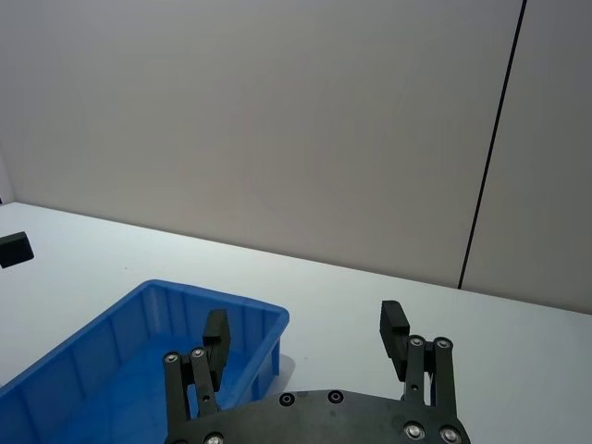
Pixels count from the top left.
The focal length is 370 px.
please estimate depth for the spot at (x=67, y=236)
Answer in centimeters. Roughly is fine. Reply in plain English.

Its depth is about 68 cm.

Pick the nearer of the spot at (x=338, y=418) and the spot at (x=124, y=18). Reply in plain English.

The spot at (x=338, y=418) sits closer.

Quick one: depth of the spot at (x=520, y=368) (centimeters)? Roughly is fine. Reply in plain English.

Roughly 40 cm from the viewpoint.

How distant is the spot at (x=326, y=187) from the spot at (x=375, y=232) (centimeters)? Roughly is fine. Reply in plain English.

Around 10 cm.

